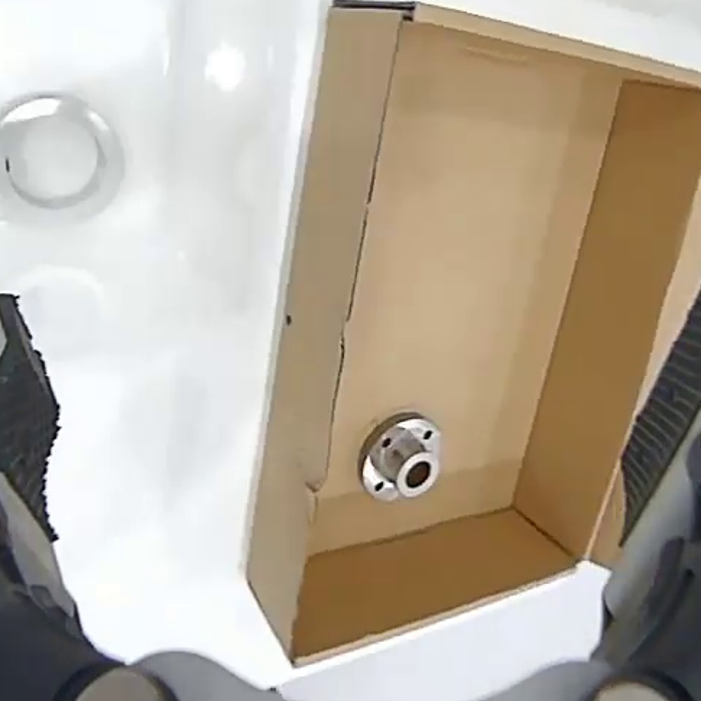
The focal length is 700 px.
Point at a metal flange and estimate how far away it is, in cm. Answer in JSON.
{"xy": [396, 457], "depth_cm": 40.6}
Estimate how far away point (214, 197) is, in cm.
31.8
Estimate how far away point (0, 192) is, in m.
0.273
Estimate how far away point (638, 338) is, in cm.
42.5
